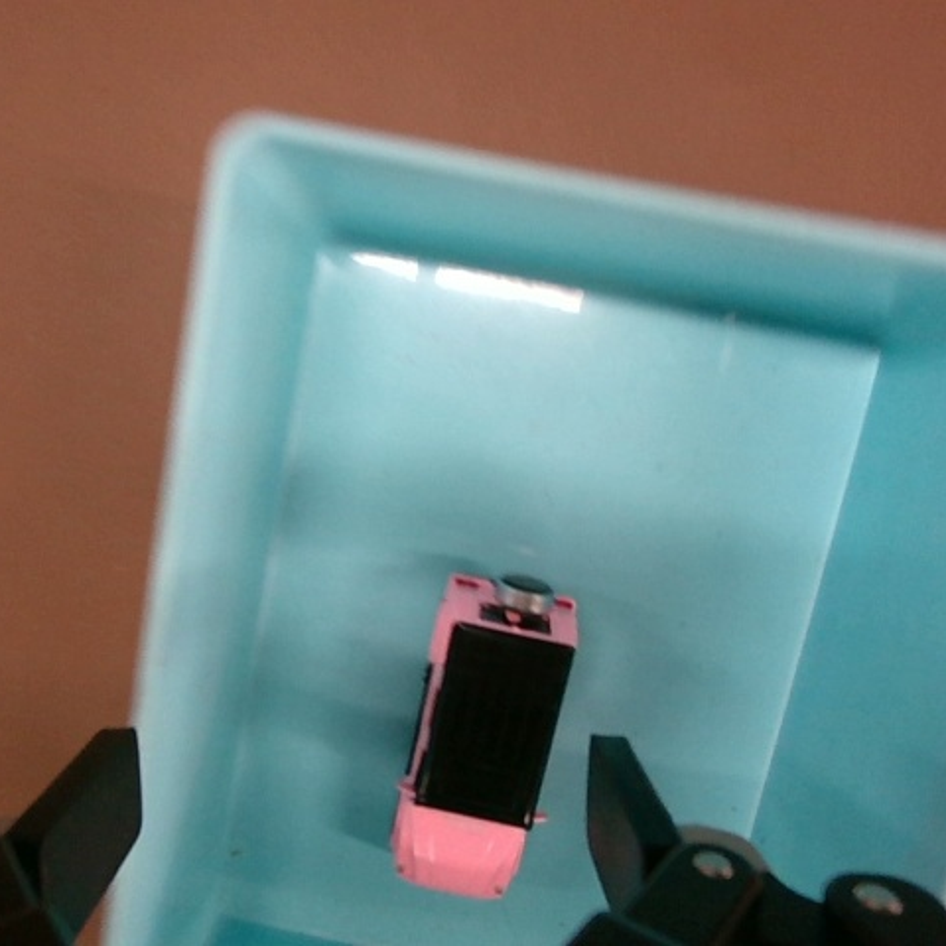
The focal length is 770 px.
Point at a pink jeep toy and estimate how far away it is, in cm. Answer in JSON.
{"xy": [505, 635], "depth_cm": 26.4}
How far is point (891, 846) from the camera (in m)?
0.241
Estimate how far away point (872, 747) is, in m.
0.259
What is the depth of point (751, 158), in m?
0.288
